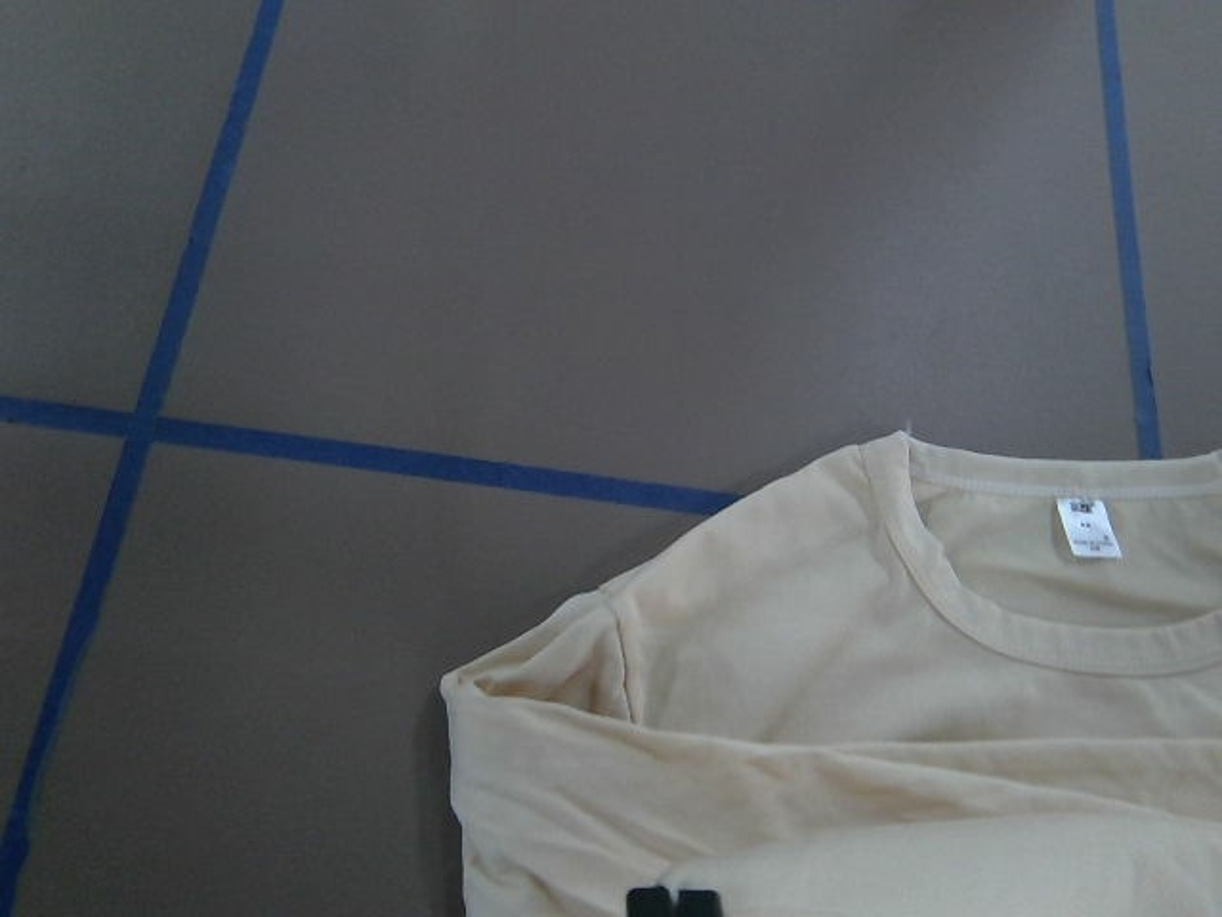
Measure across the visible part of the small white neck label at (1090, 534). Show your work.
True size: about 2.5 cm
Endpoints: (1078, 497), (1098, 556)
Size in the image = sqrt((1098 - 1078)^2 + (556 - 497)^2) = 62 px
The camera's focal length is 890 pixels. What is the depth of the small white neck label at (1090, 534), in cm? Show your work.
Depth = focal length * true size / size in the image = 890 * 2.5 / 62 = 35.9 cm
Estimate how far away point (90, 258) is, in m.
0.360
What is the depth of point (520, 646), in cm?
31.6
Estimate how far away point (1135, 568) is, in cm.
34.5
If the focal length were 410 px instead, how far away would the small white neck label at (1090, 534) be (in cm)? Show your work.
Depth = focal length * true size / size in the image = 410 * 2.5 / 62 = 16.5 cm
